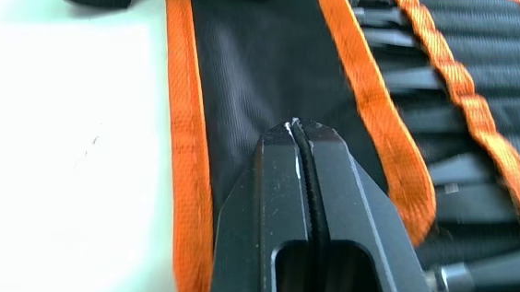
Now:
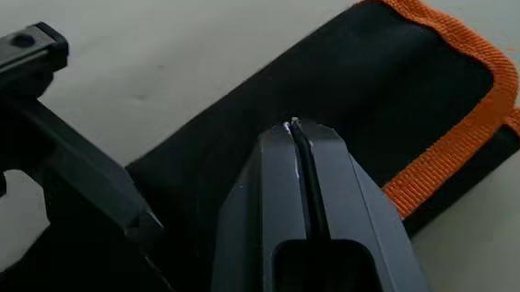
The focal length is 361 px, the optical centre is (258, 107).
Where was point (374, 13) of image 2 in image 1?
out of view
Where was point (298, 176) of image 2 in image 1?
on the gripper
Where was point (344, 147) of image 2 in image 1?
on the gripper
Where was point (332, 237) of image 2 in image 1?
on the gripper
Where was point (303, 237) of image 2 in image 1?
on the gripper
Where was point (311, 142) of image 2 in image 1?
on the gripper
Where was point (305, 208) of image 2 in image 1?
on the gripper
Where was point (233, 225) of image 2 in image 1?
on the gripper
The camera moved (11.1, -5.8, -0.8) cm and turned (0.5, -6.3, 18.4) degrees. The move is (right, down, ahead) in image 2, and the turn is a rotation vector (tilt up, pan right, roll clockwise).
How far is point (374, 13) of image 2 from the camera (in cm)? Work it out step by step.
Match in image 1: out of view, so can't triangulate
Depth ≈ 14.2 cm
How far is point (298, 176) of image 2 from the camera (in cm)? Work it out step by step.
Match in image 1: it moves with the camera, so can't triangulate
Depth ≈ 6.8 cm
